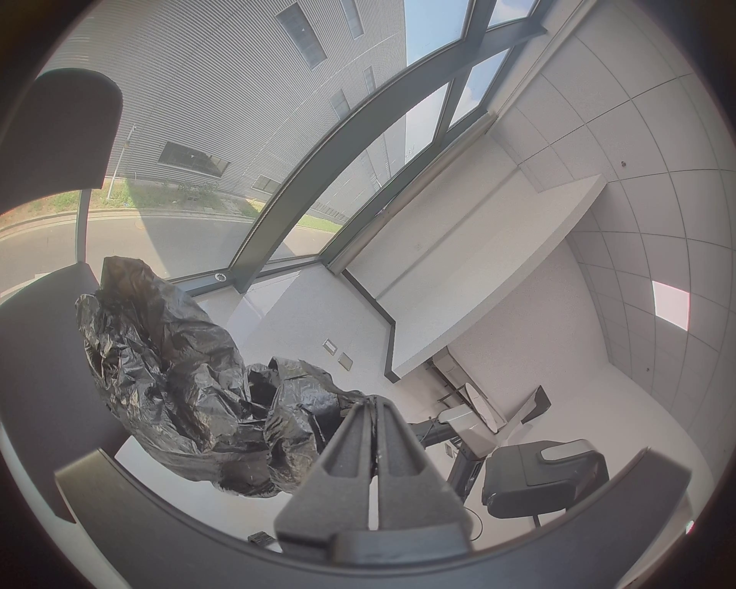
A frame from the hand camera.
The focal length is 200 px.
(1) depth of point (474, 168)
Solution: 2.22 m
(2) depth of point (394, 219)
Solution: 2.57 m
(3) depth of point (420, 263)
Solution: 2.67 m
